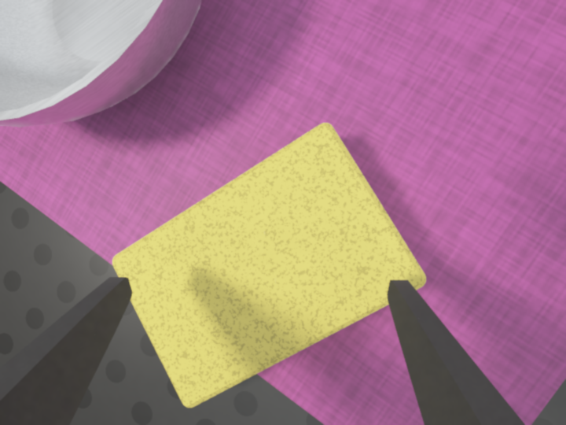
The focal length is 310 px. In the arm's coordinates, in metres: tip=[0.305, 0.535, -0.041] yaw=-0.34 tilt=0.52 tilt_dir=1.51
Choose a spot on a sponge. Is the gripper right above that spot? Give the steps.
Sponge: pixel (265, 267)
Going straight down, the gripper lands at: (270, 276)
Error right in the image ≈ -0.002 m
Error up in the image ≈ 0.003 m
Image right, in the arm's axes = (cos(yaw), sin(yaw)) = (cos(-0.34), sin(-0.34)) = (0.943, -0.333)
Image up, in the arm's axes = (-sin(yaw), cos(yaw)) = (0.333, 0.943)
Move = error right × image right + error up × image up = -0.002 × (0.943, -0.333) + 0.003 × (0.333, 0.943) = (-0.001, 0.003) m
Goal = tip + move = (0.305, 0.535) + (-0.001, 0.003) = (0.304, 0.538) m
Length of the move = √((-0.001)² + 0.003²) = 0.003 m
Lined up (within 0.02 m)? 0.003 < 0.02, so yes
